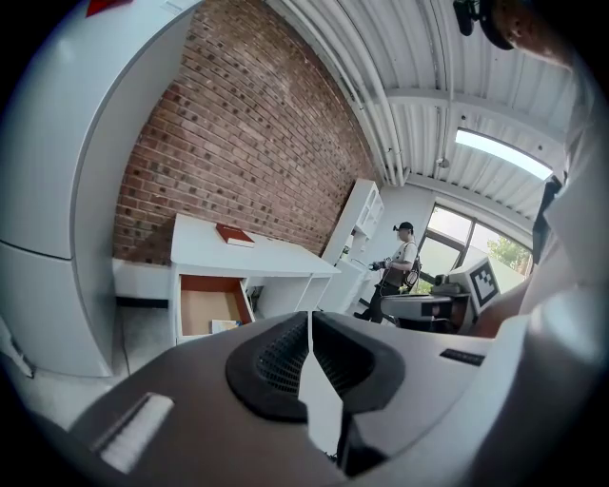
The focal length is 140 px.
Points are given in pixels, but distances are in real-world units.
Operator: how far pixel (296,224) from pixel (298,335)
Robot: 1.473 metres
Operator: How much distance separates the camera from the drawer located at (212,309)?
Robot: 0.549 metres
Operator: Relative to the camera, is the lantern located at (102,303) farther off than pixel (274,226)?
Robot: not found
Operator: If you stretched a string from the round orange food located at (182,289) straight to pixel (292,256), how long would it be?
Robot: not visible
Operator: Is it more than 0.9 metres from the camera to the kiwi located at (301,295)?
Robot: not found
